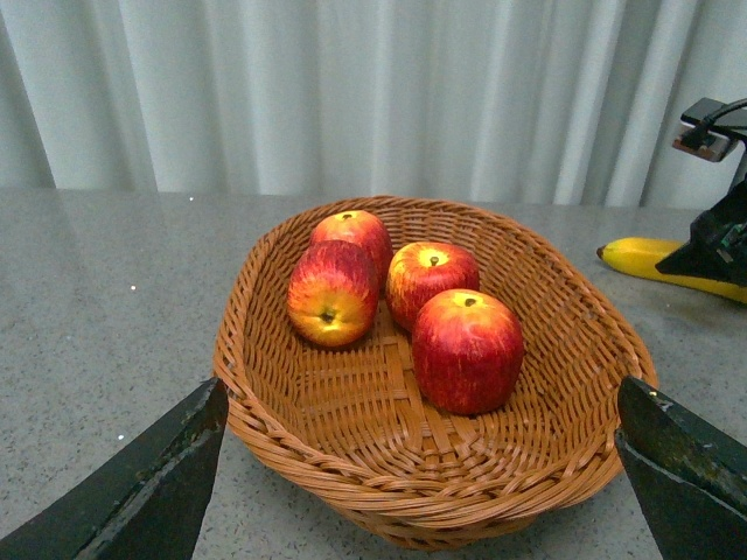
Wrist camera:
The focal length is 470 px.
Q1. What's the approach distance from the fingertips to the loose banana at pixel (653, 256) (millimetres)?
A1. 331 mm

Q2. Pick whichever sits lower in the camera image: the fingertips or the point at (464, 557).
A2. the point at (464, 557)

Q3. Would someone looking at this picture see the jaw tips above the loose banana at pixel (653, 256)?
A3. no

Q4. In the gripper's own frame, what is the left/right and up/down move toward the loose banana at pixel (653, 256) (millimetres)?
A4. right: 267 mm, then down: 132 mm

